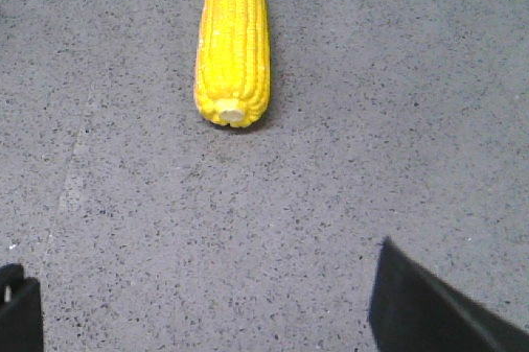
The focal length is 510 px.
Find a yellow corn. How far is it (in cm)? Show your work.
Location: (232, 76)
Opposite edges: (200, 36), (268, 36)
Size in pixels = 268 - 200 = 68 px
Physical size ≈ 4.8 cm
Distance from the camera = focal length · physical size / size in pixels = 510 · 4.8 / 68 = 36.0 cm
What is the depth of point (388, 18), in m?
0.425
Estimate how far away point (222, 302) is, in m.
0.290
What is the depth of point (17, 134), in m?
0.360
